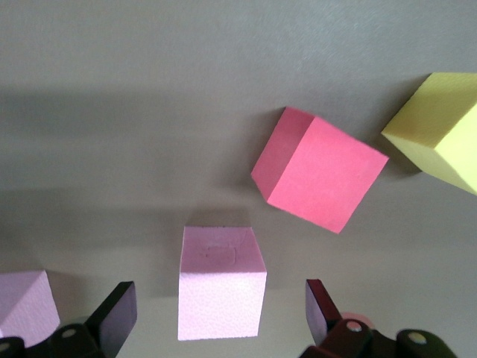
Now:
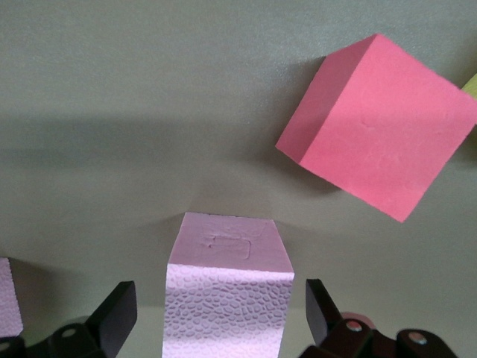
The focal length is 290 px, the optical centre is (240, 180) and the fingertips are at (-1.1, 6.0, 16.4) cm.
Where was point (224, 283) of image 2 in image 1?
[219, 282]
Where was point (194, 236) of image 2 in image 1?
[194, 247]
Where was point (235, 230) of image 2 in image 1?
[223, 239]
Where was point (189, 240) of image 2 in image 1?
[191, 251]
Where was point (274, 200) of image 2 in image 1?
[251, 212]
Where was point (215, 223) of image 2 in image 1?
[208, 234]
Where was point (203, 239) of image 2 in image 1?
[201, 249]
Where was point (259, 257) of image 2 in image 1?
[242, 261]
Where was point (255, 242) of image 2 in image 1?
[239, 248]
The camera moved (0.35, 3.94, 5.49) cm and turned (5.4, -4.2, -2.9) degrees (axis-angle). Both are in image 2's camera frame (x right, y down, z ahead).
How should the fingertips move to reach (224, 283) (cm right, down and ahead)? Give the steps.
In image 1: (219, 282)
Lens distortion: small
Without the rotation = (219, 282) rotated by (-5.4, 4.2, 2.9) degrees = (234, 313)
Shift in y = 313 - 283 = 30 px
Pixels from centre = 313 - 180 = 133 px
Depth = (focal length * move down - pixels from centre * move ahead) / shift = (290 * 3.94 - 133 * 5.49) / 30 = (1142.6 - 730.17) / 30 = 412.43 / 30 = 13.7 cm
Right of the camera = (x - centre x) * depth / focal length = (224 - 240) * 13.7 / 290 = -0.8 cm
Down from the camera = (y - centre y) * depth / focal length = (283 - 180) * 13.7 / 290 = 4.9 cm
Offset = (right, down, depth) - fingertips = (-0.8, 4.9, 13.7) - (-1.1, 6.0, 16.4) = (0.3, -1.1, -2.7) cm
Would the fingertips close on that exact spot? maybe
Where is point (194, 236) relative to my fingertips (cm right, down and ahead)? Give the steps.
In image 1: (194, 247)
Lens distortion: small
Without the rotation = (194, 247) rotated by (-5.4, 4.2, 2.9) degrees = (211, 274)
Shift in y = 274 - 236 = 38 px
Pixels from centre = 274 - 180 = 94 px
Depth = (focal length * move down - pixels from centre * move ahead) / shift = (290 * 3.94 - 94 * 5.49) / 38 = (1142.6 - 516.06) / 38 = 626.54 / 38 = 16.5 cm
Right of the camera = (x - centre x) * depth / focal length = (194 - 240) * 16.5 / 290 = -2.6 cm
Down from the camera = (y - centre y) * depth / focal length = (236 - 180) * 16.5 / 290 = 3.2 cm
Offset = (right, down, depth) - fingertips = (-2.6, 3.2, 16.5) - (-1.1, 6.0, 16.4) = (-1.5, -2.8, 0.1) cm
Would the fingertips close on that exact spot? no
